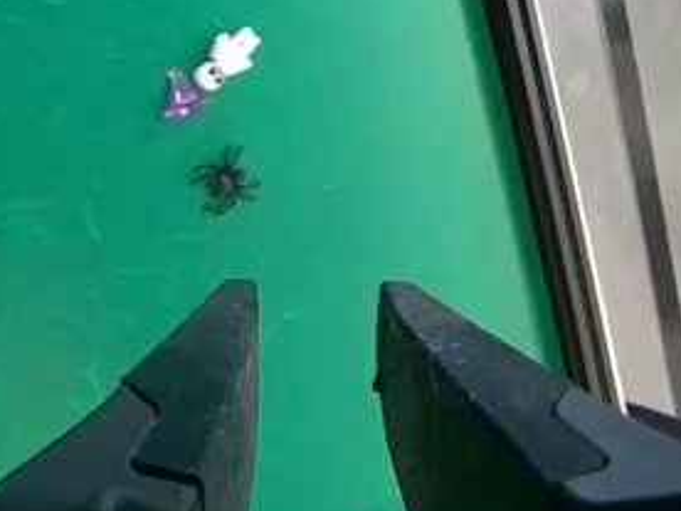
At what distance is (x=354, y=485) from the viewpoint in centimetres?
41.7

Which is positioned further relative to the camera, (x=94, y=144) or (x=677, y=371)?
(x=677, y=371)

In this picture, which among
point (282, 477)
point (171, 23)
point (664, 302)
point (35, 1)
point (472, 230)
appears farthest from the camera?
point (664, 302)

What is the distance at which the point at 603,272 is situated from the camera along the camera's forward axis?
169.7 cm

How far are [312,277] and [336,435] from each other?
80 mm

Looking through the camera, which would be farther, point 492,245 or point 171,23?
point 492,245

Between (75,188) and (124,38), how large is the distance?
70 millimetres

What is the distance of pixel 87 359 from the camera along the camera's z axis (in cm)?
34.2

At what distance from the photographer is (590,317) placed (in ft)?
1.57

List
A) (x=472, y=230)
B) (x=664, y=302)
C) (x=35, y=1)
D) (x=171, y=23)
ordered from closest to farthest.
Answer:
(x=35, y=1), (x=171, y=23), (x=472, y=230), (x=664, y=302)

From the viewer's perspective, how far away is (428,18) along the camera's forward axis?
0.42 m

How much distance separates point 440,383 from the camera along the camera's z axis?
82mm

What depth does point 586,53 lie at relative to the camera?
1.65 metres

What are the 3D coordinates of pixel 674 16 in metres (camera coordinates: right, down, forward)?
(0.723, -0.523, 1.782)

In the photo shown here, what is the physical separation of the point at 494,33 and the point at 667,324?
152.1 centimetres

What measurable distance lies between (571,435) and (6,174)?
0.30 m

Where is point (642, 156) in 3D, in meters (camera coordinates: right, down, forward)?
(0.631, -0.211, 1.747)

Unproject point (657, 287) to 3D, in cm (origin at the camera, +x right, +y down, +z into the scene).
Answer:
(66.7, 6.4, 178.8)

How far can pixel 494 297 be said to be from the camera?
458 millimetres

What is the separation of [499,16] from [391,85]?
78 millimetres

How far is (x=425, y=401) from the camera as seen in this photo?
8.8 centimetres

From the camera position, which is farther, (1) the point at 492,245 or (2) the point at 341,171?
(1) the point at 492,245

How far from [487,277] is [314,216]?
11.5 cm
